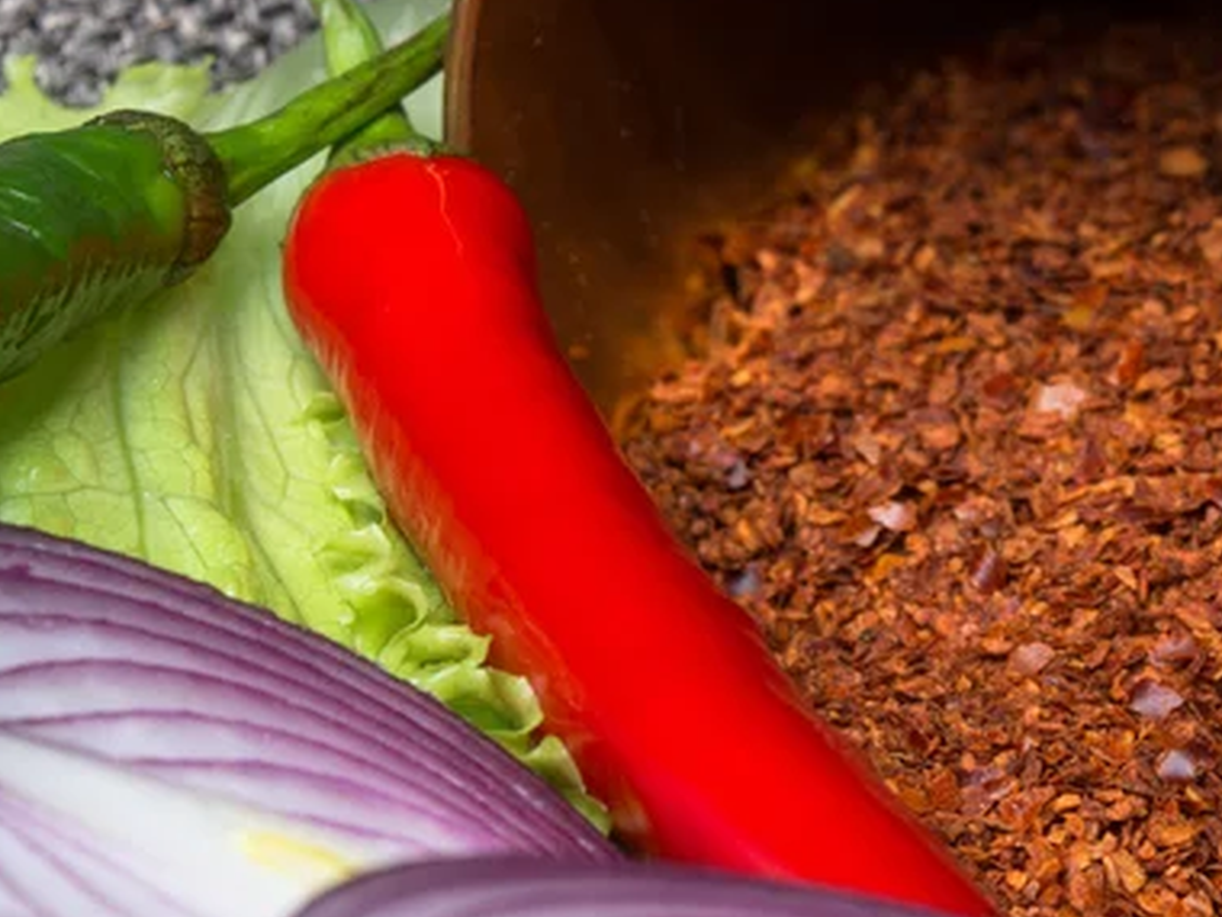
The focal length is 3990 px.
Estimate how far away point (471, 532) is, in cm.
28.9
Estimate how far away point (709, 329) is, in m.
0.33
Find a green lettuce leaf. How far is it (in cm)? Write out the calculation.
Location: (220, 426)
Edges: (8, 65), (599, 818)
Size in pixels = √((599 − 8)² + (818 − 65)²) = 957 px
True size ≈ 7.2 cm
Distance = focal length × true size / size in pixels = 3990 × 7.2 / 957 = 30.0 cm
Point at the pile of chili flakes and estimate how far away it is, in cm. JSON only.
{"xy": [1133, 461], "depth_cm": 30.6}
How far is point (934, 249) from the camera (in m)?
0.33
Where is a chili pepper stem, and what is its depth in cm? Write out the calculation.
Location: (326, 114)
Edges: (226, 175), (448, 33)
Size in pixels = √((448 − 226)² + (175 − 33)²) = 264 px
True size ≈ 2.0 cm
Distance = focal length × true size / size in pixels = 3990 × 2.0 / 264 = 30.2 cm
